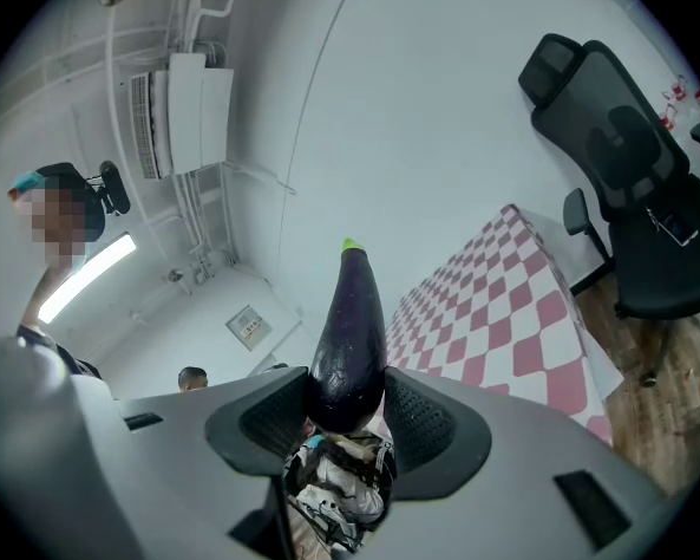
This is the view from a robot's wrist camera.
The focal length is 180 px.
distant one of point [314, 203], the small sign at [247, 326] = small sign at [247, 326]
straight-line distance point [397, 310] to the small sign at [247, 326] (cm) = 156
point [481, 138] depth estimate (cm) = 46
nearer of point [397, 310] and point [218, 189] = point [397, 310]
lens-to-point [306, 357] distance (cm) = 184
